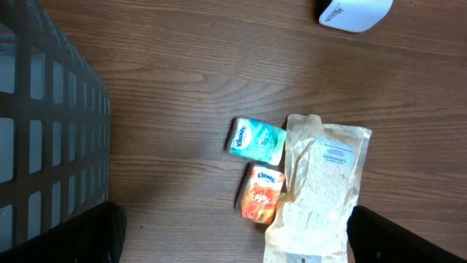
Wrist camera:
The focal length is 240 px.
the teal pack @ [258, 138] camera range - 12.9 in.
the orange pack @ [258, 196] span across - 2.1 in.
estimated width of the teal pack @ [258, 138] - 2.9 in.
